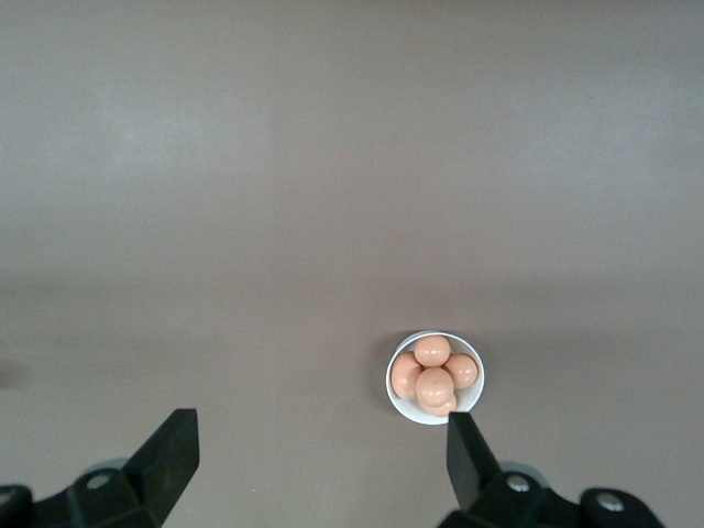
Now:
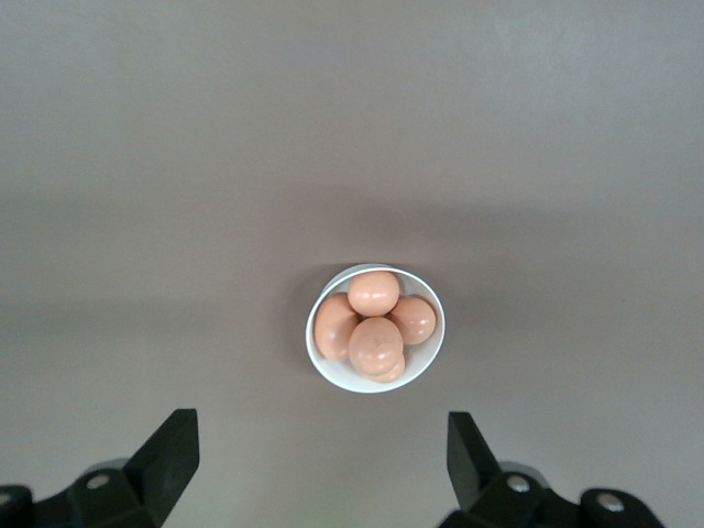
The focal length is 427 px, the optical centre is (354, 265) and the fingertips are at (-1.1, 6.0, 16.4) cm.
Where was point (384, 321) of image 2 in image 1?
[440, 370]
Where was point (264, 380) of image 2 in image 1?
[354, 416]
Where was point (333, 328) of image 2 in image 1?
[405, 375]
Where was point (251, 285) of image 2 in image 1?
[347, 346]
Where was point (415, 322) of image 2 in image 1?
[462, 372]
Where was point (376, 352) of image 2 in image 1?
[435, 390]
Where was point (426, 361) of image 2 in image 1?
[471, 402]
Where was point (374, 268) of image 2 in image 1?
[432, 333]
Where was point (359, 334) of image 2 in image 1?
[422, 378]
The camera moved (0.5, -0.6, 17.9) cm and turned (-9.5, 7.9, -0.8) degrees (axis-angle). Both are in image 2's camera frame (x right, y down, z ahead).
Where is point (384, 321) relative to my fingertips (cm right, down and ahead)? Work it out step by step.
Same point in image 1: (440, 370)
Lens distortion: small
With the camera's turn undone = (440, 370) rotated by (9.5, -7.9, 0.8) degrees = (378, 297)
Disparity in y = 297 - 321 = -24 px
Pixels from centre = 297 - 265 = 32 px
Depth = (focal length · move down - pixels from centre · move ahead) / disparity = (427 · (-0.6) - 32 · 17.9) / (-24) = (-256.2 - 572.8) / (-24) = -829 / (-24) = 34.5 cm
Right of the camera = (x - centre x) · depth / focal length = (384 - 354) · 34.5 / 427 = 2.4 cm
Down from the camera = (y - centre y) · depth / focal length = (321 - 265) · 34.5 / 427 = 4.5 cm
Offset = (right, down, depth) - fingertips = (2.4, 4.5, 34.5) - (-1.1, 6.0, 16.4) = (3.5, -1.5, 18.1) cm
Between the fingers? no
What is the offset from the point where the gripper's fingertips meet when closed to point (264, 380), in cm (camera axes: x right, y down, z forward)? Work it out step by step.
Same point in image 1: (354, 416)
Lens distortion: small
With the camera's turn undone = (354, 416) rotated by (9.5, -7.9, 0.8) degrees = (294, 341)
Disparity in y = 341 - 380 = -39 px
Pixels from centre = 341 - 265 = 76 px
Depth = (focal length · move down - pixels from centre · move ahead) / disparity = (427 · (-0.6) - 76 · 17.9) / (-39) = (-256.2 - 1360.4) / (-39) = -1616.6 / (-39) = 41.5 cm
Right of the camera = (x - centre x) · depth / focal length = (264 - 354) · 41.5 / 427 = -8.7 cm
Down from the camera = (y - centre y) · depth / focal length = (380 - 265) · 41.5 / 427 = 11.2 cm
Offset = (right, down, depth) - fingertips = (-8.7, 11.2, 41.5) - (-1.1, 6.0, 16.4) = (-7.6, 5.2, 25.1) cm
Between the fingers? no
